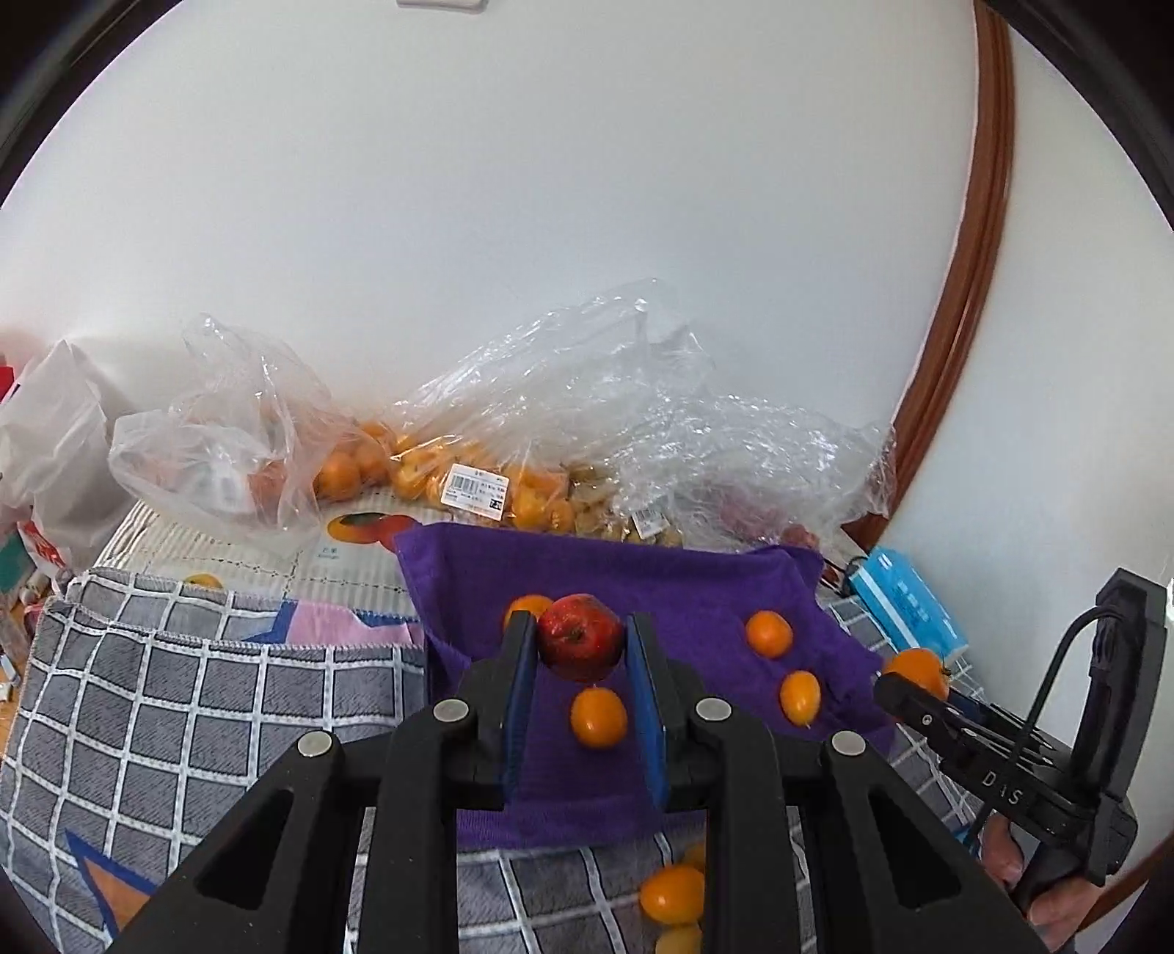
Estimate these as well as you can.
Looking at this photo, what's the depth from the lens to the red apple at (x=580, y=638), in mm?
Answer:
~109 millimeters
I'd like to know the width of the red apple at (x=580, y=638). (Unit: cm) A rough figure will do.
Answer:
~2 centimeters
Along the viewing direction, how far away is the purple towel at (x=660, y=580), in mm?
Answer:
~370 millimeters
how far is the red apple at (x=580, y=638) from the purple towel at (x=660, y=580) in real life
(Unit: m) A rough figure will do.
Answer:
~0.27 meters
